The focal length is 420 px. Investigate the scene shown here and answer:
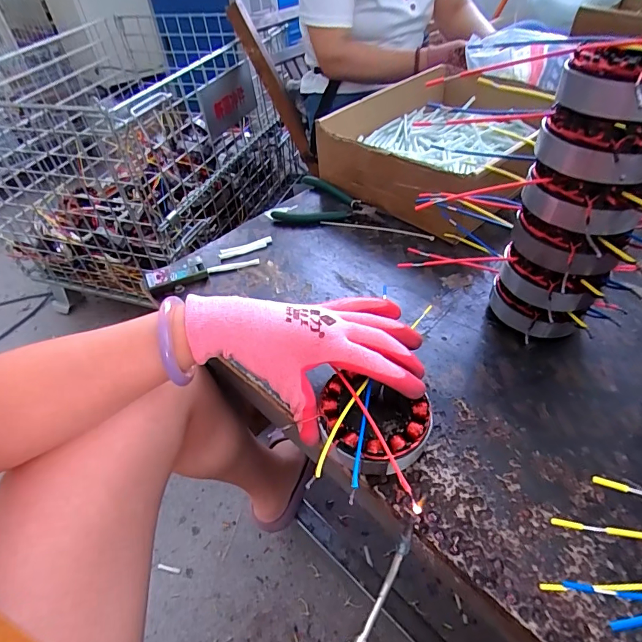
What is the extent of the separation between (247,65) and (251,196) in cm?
35.6

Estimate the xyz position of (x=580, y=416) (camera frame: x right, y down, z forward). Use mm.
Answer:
(215, 79, 347)

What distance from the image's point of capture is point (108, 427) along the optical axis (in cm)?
32.6

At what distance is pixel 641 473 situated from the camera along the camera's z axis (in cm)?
31.3

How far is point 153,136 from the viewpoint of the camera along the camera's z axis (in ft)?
3.028

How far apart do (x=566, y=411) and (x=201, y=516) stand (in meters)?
0.743

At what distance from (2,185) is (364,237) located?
1.036 metres

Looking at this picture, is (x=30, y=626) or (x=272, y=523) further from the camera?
(x=272, y=523)

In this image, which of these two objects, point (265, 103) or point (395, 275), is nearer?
point (395, 275)

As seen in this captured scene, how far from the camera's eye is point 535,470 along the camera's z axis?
319 millimetres

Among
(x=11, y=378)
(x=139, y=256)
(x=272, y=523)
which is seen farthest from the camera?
(x=139, y=256)

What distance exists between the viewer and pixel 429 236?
1.696 ft

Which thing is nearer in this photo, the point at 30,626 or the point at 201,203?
the point at 30,626

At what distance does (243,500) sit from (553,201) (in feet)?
2.609

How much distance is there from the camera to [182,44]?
1362 mm

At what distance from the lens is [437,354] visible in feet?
1.301

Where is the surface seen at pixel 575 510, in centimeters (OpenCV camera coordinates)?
(18.1, 13.5, 29.8)

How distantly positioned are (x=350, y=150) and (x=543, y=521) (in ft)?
1.460

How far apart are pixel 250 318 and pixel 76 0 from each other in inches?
96.92

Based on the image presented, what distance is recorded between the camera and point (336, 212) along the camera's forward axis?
0.548 metres

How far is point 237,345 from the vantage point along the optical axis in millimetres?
305

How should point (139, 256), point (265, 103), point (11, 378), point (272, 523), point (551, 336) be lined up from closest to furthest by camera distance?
point (11, 378), point (551, 336), point (272, 523), point (139, 256), point (265, 103)

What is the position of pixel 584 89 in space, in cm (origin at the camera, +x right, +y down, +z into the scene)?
(16.1, -14.1, 25.5)
